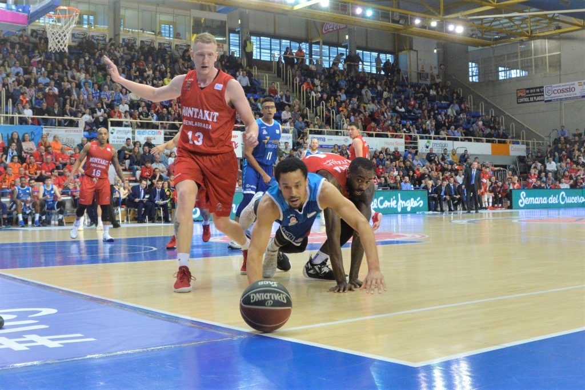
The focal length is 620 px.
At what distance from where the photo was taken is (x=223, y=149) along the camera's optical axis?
602 cm

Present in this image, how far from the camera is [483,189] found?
27.8 m

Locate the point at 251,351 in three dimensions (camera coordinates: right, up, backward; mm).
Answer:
(-220, -845, -3342)

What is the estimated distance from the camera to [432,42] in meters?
42.7

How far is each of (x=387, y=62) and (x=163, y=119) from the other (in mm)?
20856

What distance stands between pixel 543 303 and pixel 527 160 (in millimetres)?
34043

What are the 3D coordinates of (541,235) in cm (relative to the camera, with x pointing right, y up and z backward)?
(471, -77, -1174)

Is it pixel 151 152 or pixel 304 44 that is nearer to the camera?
pixel 151 152

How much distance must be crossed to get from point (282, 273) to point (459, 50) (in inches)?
1569

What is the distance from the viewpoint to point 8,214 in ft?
56.7

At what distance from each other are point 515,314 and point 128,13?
30.1m

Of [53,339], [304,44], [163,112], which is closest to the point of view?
[53,339]

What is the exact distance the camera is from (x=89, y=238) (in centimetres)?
1259

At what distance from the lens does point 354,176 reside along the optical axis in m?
5.50

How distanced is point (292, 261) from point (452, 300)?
10.9 feet

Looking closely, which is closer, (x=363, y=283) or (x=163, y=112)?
(x=363, y=283)

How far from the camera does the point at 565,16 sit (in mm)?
35406

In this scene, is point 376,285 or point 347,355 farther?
point 376,285

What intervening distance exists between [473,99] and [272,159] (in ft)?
123

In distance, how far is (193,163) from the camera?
5.91 meters

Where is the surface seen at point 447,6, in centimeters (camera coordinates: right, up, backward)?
(878, 1069, -3512)

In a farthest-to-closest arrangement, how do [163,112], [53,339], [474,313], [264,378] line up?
1. [163,112]
2. [474,313]
3. [53,339]
4. [264,378]

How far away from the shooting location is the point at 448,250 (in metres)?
9.12
